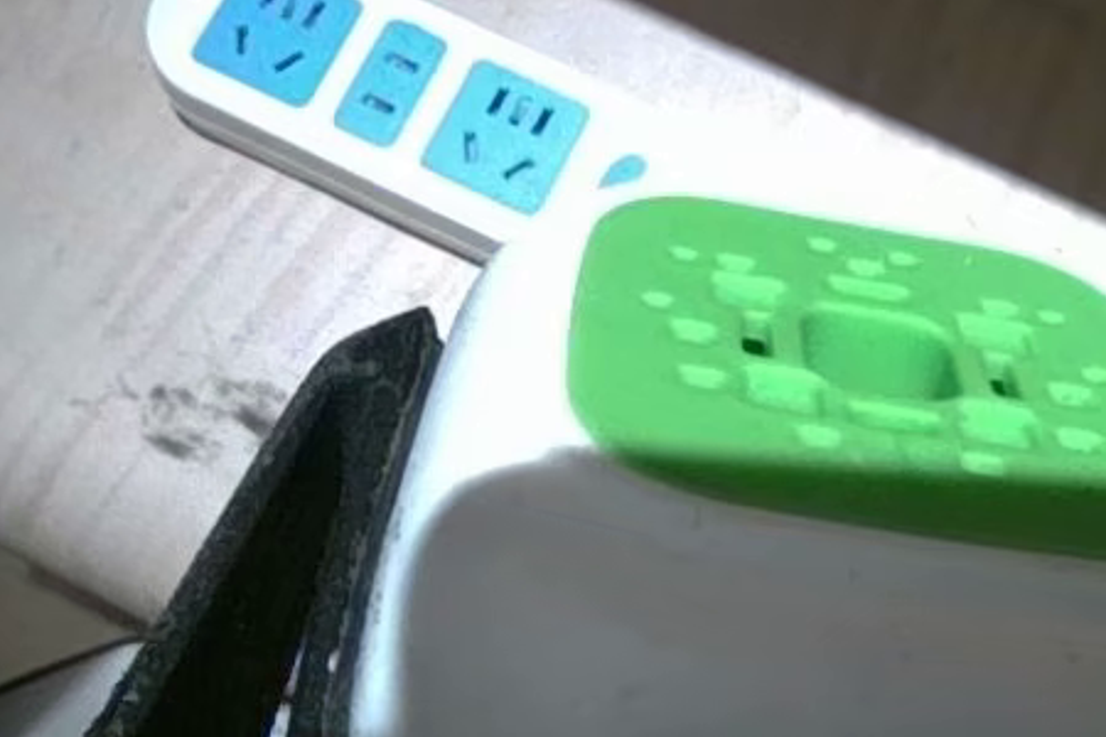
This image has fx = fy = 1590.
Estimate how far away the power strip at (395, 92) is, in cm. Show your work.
Real size ≈ 5.6 cm
Edge pixels: (347, 196), (437, 5)
Size in pixels = √((437 − 347)² + (196 − 5)²) = 211 px
Distance = focal length × real size / size in pixels = 1590 × 5.6 / 211 = 42.2 cm
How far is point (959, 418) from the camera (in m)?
0.085
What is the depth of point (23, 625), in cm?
115.7
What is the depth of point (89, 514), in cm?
41.9
